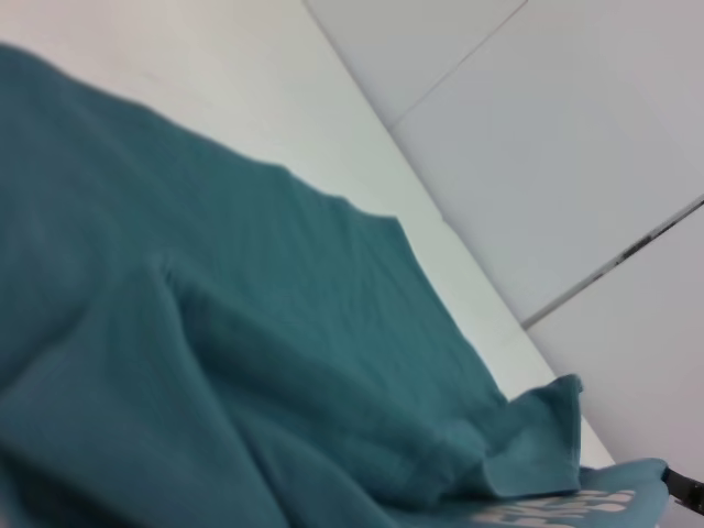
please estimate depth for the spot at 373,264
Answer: I'd say 0.607 metres.
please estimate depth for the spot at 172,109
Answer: I'd say 0.501 metres.
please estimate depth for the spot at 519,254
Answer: I'd say 0.964 metres.
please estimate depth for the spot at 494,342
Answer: I'd say 0.785 metres.
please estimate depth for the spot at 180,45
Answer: I'd say 0.602 metres.
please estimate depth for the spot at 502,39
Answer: I'd say 1.008 metres.
